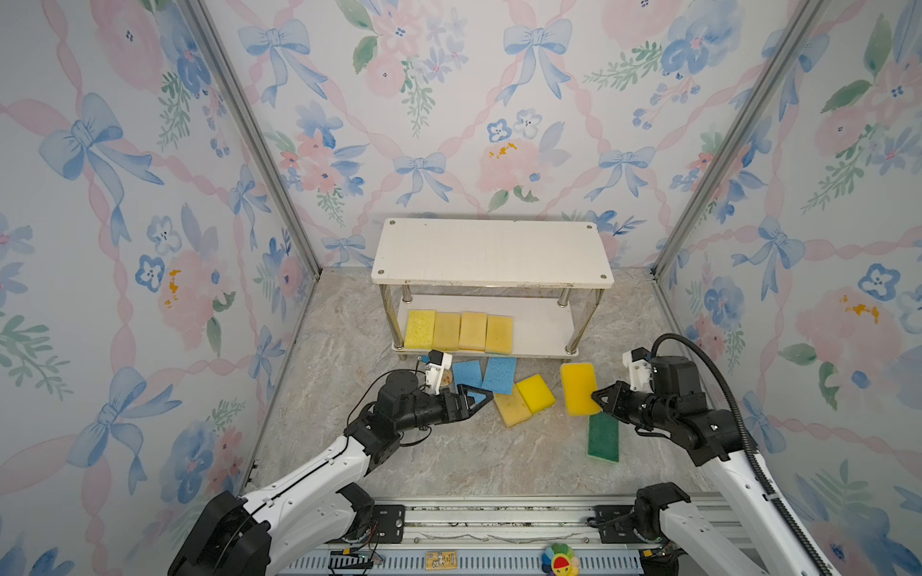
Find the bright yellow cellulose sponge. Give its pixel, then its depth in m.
(420, 327), 0.986 m
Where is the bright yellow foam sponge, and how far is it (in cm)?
(534, 390), 93.3 cm
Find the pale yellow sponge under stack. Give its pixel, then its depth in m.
(514, 409), 0.901 m
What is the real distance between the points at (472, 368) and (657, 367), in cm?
49.4
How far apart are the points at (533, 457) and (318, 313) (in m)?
0.755
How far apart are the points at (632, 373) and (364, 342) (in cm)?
71.5
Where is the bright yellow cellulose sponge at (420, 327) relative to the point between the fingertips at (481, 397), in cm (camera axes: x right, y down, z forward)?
-15.8, -13.4, 22.8
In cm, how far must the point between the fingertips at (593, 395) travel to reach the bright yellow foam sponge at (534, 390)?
19.3
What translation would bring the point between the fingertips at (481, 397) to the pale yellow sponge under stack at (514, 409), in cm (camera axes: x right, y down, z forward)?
8.7, 6.7, 14.3
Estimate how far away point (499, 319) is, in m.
1.005
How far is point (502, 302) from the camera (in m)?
1.059
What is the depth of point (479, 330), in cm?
97.6
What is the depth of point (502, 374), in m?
0.948
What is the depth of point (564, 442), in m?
0.870
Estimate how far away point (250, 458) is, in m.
0.890
